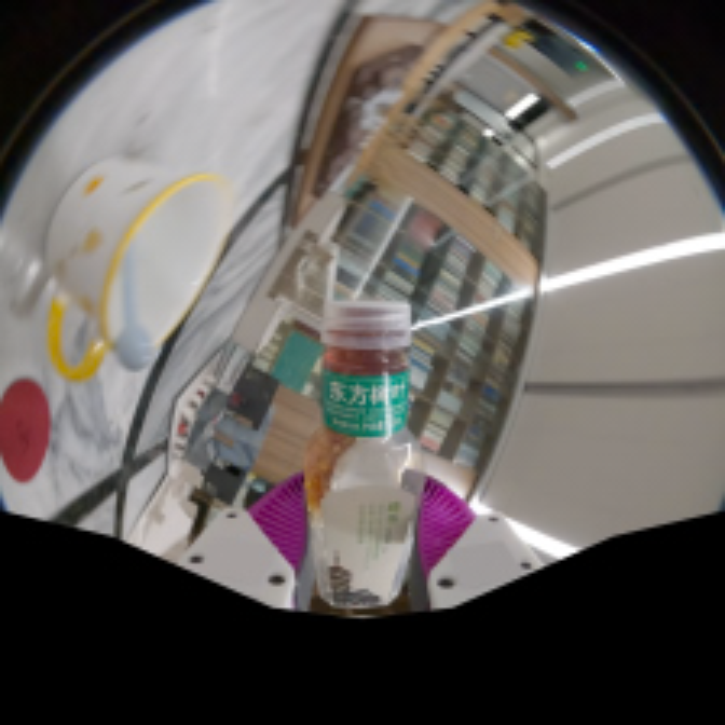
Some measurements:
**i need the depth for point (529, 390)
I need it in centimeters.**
Approximately 284.2 centimeters.

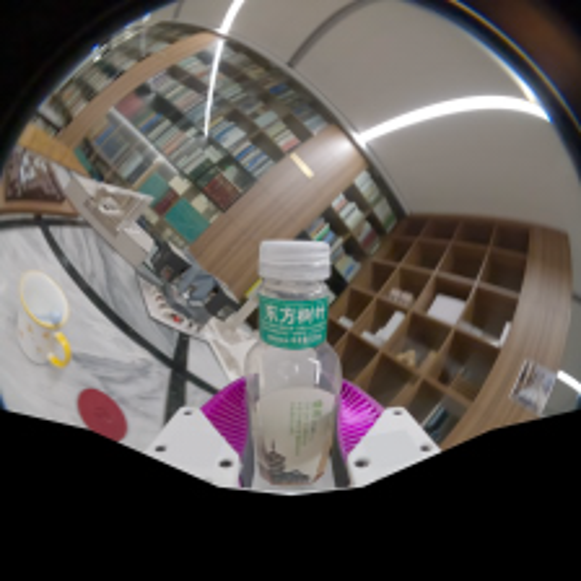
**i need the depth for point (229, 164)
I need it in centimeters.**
Approximately 212.2 centimeters.

